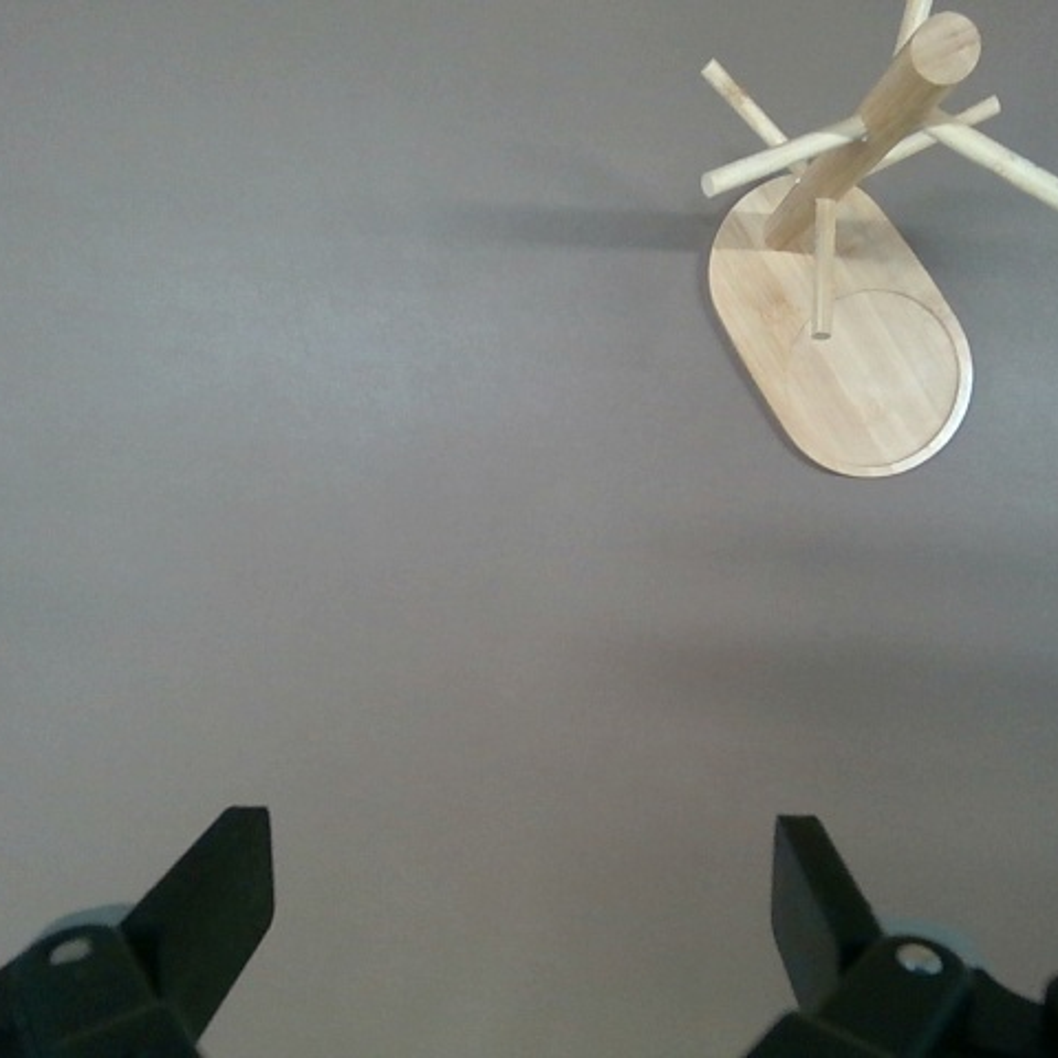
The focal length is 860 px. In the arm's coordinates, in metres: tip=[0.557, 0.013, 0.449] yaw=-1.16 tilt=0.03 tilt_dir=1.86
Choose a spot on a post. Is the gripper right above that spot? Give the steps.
Post: pixel (940, 54)
Spot straight below the gripper: (583, 571)
Gap right in the picture: about 0.139 m
Gap up in the picture: about 0.218 m
Picture right, in the arm's axes = (cos(yaw), sin(yaw)) = (cos(-1.16), sin(-1.16)) = (0.399, -0.917)
Picture up, in the arm's axes = (-sin(yaw), cos(yaw)) = (0.917, 0.399)
Move = gap right * picture right + gap up * picture up = 0.139 * (0.399, -0.917) + 0.218 * (0.917, 0.399) = (0.255, -0.040) m
Target = tip + move = (0.557, 0.013) + (0.255, -0.040) = (0.812, -0.027) m
Length of the move = sqrt(0.255^2 + (-0.040)^2) = 0.258 m
Lined up (within 0.02 m)? 0.258 >= 0.02, so no
